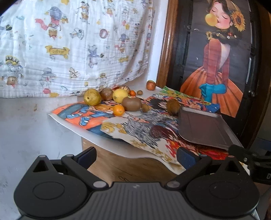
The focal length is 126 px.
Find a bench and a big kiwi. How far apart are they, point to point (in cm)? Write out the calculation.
Bench: at (129, 166), depth ~ 38.5 cm
Big kiwi: at (131, 103), depth ~ 37.6 cm
Offset in the image plane ~ 20.1 cm
Depth offset = 38.5 - 37.6 = 0.9 cm
Straight-line distance = sqrt(offset in the image plane**2 + depth offset**2) = sqrt(20.1**2 + 0.9**2) = 20.1 cm
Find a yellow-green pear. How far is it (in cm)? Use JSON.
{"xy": [91, 97], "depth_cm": 35.4}
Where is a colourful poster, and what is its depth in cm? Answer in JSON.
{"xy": [95, 118], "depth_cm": 29.3}
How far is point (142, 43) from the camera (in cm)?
59.3
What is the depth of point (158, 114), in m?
0.409
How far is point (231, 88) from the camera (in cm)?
82.9
